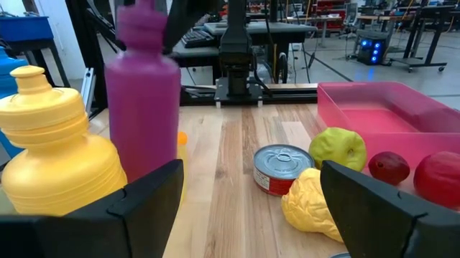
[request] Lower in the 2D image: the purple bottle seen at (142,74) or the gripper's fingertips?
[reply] The gripper's fingertips.
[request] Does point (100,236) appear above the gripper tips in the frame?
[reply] No.
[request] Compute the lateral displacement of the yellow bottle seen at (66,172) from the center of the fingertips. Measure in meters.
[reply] Left 0.120 m.
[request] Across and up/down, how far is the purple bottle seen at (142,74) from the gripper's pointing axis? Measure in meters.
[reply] Left 0.090 m / up 0.029 m.
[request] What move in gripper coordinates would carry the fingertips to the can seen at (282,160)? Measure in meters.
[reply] Right 0.065 m / down 0.106 m / forward 0.207 m.
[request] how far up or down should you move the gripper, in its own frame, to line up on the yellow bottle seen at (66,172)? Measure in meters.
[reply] Down 0.025 m.
